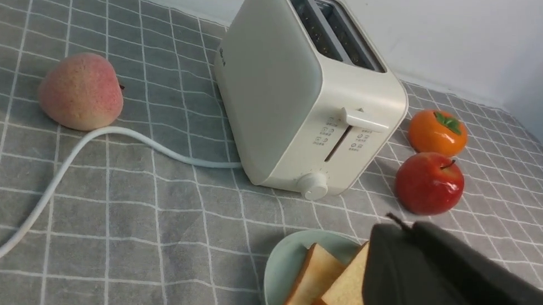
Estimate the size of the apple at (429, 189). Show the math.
True span ≈ 7.6 cm
Edge pixels: (429, 152), (429, 214)
Apparent span = 214 − 152 = 62 px
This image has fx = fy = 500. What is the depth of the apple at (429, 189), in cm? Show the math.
Distance from the camera = focal length × true span ÷ apparent span = 500 × 7.6 ÷ 62 = 61.3 cm
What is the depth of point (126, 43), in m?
0.661
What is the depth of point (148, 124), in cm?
56.3
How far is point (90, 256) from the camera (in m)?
0.421
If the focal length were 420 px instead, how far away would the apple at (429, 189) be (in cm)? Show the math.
Distance from the camera = focal length × true span ÷ apparent span = 420 × 7.6 ÷ 62 = 51.5 cm
